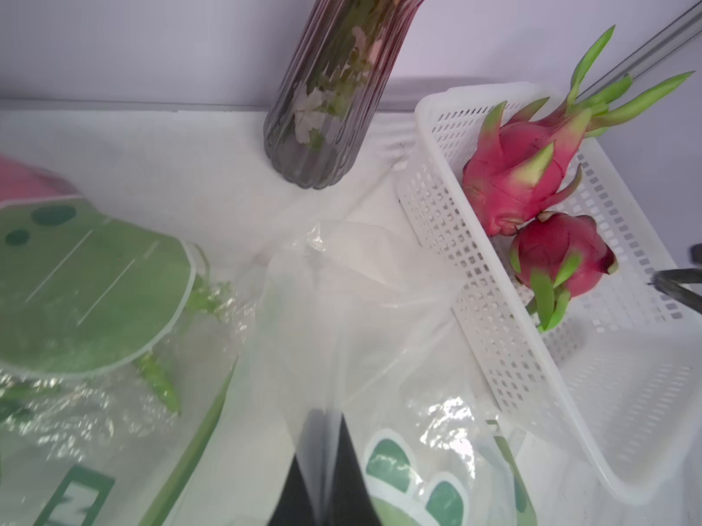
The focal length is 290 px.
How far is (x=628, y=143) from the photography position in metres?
0.58

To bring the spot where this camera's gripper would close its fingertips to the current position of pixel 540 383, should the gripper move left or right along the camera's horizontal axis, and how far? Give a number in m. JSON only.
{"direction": "right", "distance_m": 0.154}

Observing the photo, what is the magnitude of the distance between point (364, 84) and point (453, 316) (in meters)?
0.22

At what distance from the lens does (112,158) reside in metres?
0.25

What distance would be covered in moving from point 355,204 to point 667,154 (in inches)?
22.49

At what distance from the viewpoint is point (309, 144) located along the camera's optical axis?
272 mm

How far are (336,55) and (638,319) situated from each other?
44.9 cm

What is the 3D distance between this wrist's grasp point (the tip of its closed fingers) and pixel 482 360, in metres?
0.27

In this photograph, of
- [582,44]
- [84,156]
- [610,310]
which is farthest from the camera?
[582,44]

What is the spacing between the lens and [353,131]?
0.902 feet

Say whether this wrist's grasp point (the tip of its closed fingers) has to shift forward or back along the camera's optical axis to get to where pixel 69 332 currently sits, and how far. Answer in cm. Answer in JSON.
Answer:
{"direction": "forward", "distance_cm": 5.8}

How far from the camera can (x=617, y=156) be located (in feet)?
1.95

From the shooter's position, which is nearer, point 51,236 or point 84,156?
point 51,236

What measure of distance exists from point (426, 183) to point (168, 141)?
0.840 feet

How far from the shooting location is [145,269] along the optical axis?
0.17 meters

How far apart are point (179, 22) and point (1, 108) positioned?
170mm

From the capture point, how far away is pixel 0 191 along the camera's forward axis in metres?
0.14

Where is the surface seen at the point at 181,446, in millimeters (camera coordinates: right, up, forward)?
(-119, -120, 199)

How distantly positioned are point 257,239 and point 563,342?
1.325 feet

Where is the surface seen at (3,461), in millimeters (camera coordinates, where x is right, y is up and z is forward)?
(-201, -108, 155)

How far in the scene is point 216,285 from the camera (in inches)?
8.11

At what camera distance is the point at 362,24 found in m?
0.19

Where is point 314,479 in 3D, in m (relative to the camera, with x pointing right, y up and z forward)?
(-0.008, -0.046, 0.066)

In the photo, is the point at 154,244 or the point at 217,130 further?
the point at 217,130

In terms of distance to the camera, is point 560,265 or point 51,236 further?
point 560,265

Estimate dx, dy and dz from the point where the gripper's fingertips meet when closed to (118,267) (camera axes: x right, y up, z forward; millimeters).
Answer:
(-130, 47, 69)

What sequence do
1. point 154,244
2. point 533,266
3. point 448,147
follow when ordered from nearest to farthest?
point 154,244 < point 533,266 < point 448,147
